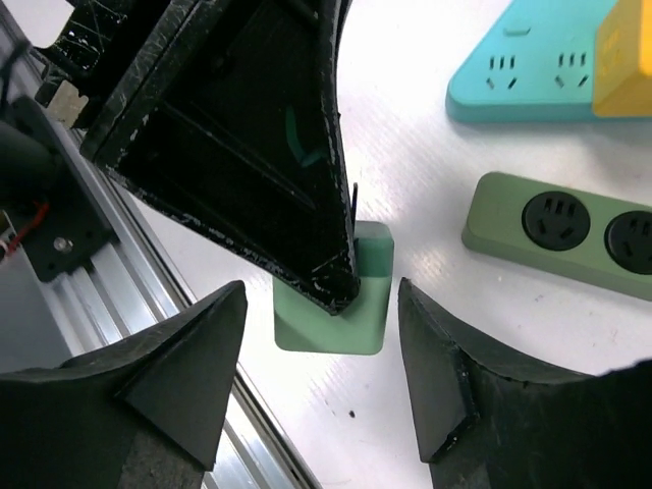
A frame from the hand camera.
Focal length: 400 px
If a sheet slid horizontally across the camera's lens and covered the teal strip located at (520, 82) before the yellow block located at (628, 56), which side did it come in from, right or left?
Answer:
Left
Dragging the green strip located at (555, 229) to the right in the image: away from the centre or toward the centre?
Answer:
Away from the centre
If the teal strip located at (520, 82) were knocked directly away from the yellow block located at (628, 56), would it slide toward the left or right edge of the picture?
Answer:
Left
